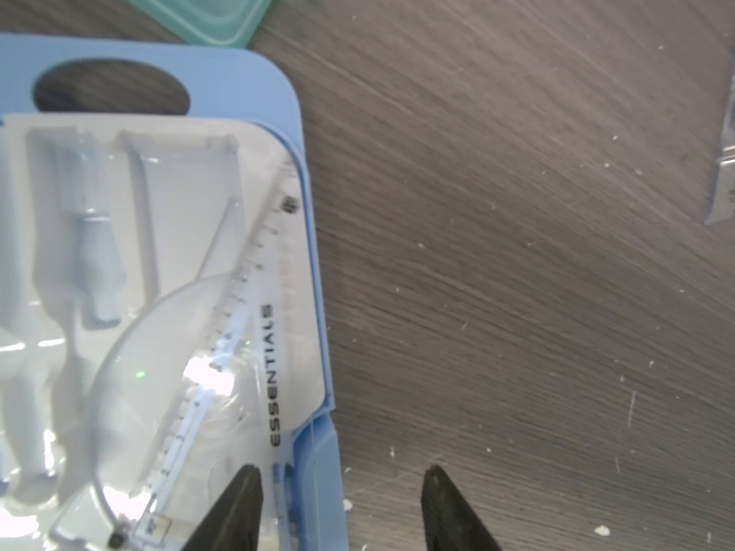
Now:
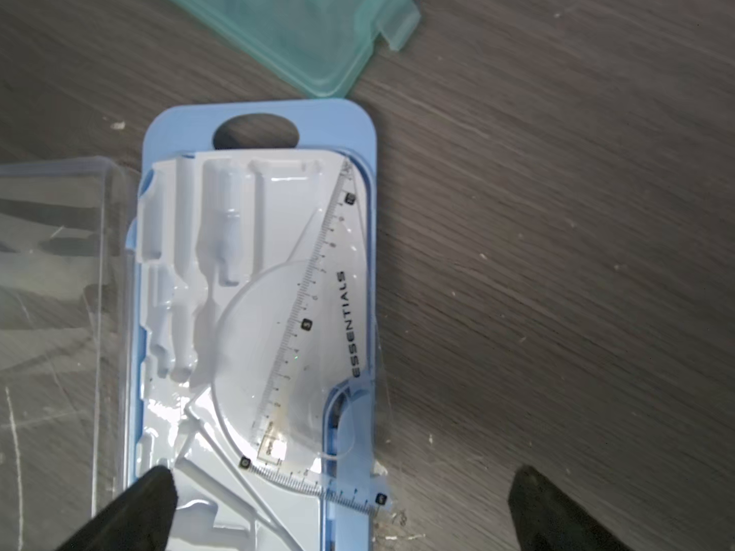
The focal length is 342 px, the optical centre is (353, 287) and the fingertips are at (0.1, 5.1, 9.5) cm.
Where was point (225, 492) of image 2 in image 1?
out of view
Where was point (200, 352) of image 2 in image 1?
[68, 442]
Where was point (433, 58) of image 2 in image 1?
[346, 15]
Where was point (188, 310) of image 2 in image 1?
[33, 382]
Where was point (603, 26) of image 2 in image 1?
[499, 9]
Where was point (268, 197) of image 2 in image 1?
[154, 189]
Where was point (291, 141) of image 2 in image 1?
[175, 106]
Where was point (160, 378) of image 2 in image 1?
out of view
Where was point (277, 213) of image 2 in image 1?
[172, 211]
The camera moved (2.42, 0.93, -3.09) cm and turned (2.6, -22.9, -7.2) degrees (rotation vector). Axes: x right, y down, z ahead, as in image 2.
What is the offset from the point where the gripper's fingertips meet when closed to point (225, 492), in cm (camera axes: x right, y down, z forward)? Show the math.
Same point in image 1: out of view, so can't triangulate
Estimated depth ≈ 13.9 cm
Right of the camera ≈ -5.2 cm
Down from the camera ≈ 7.8 cm
From the fingertips = (right, down, depth) - fingertips = (-5.2, 7.8, 13.9) - (0.1, 5.1, 9.5) = (-5.3, 2.7, 4.4) cm
Between the fingers? no
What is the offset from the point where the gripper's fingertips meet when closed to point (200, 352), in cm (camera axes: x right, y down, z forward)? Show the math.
Same point in image 1: (68, 442)
Lens distortion: small
Corrected for the turn = (68, 442) rotated by (-2.6, 22.9, 7.2) degrees = (233, 404)
Parallax in y = 404 - 352 = 52 px
Pixels from centre = 404 - 287 = 117 px
Depth = (focal length × move down - pixels from centre × move ahead) / parallax = (342 × 0.93 - 117 × (-3.09)) / 52 = (318.06 - (-361.53)) / 52 = 679.59 / 52 = 13.1 cm
Right of the camera ≈ -5.9 cm
Down from the camera ≈ 2.3 cm
From the fingertips = (right, down, depth) - fingertips = (-5.9, 2.3, 13.1) - (0.1, 5.1, 9.5) = (-6.0, -2.8, 3.6) cm
Between the fingers? no
